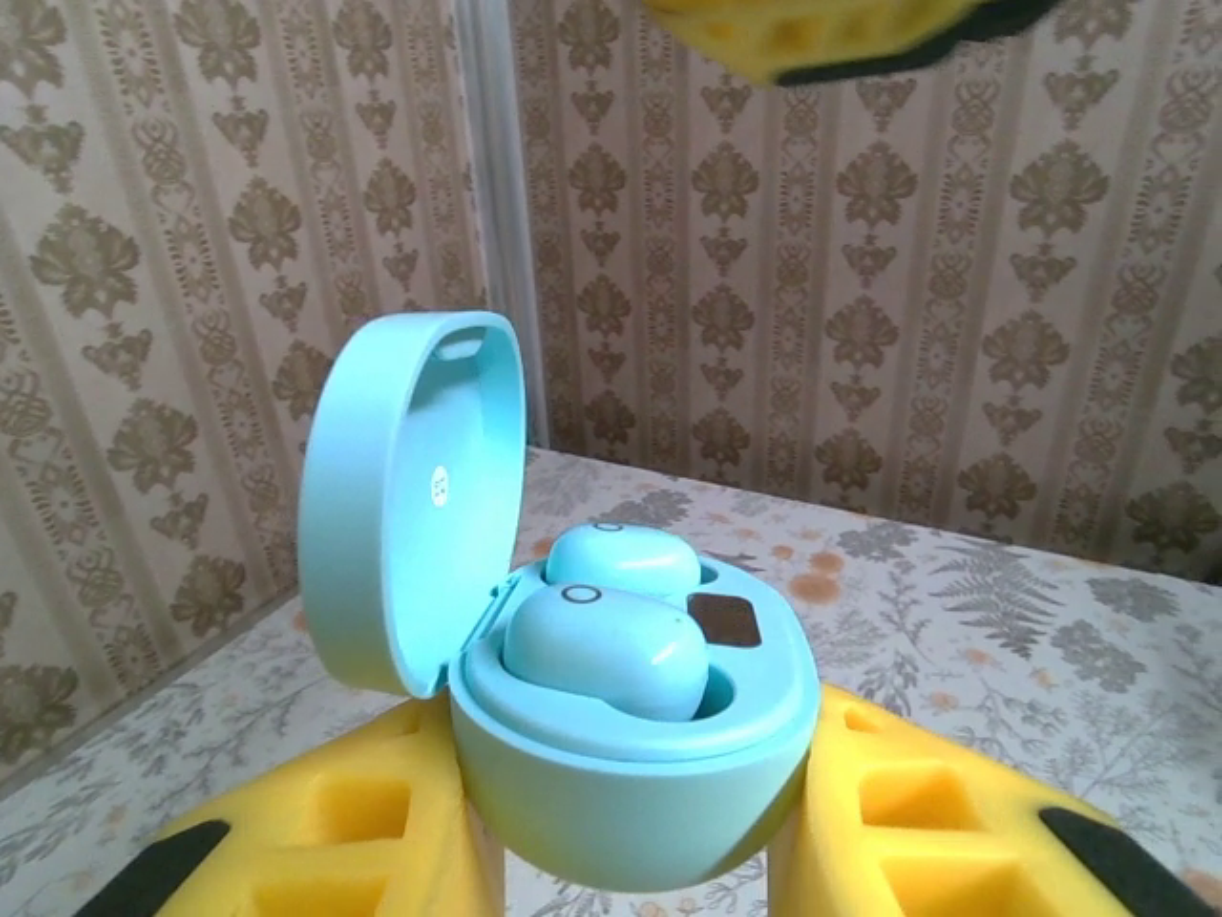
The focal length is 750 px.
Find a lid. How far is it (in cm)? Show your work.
Location: (413, 472)
Edges: (386, 690), (433, 313)
Size in the image = sqrt((433 - 386)**2 + (690 - 313)**2) = 380 px
Actual size ~ 3.8 cm
Depth = focal length * actual size / size in the image = 750 * 3.8 / 380 = 7.5 cm
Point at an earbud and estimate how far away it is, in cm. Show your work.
Location: (617, 648)
Edges: (513, 616), (707, 676)
Size in the image = sqrt((707 - 513)**2 + (676 - 616)**2) = 203 px
Actual size ~ 2.0 cm
Depth = focal length * actual size / size in the image = 750 * 2.0 / 203 = 7.4 cm
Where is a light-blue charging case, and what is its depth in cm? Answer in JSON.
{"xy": [604, 797], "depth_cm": 6.4}
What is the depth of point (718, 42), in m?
0.121
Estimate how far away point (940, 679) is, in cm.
51.6
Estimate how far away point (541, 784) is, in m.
0.065
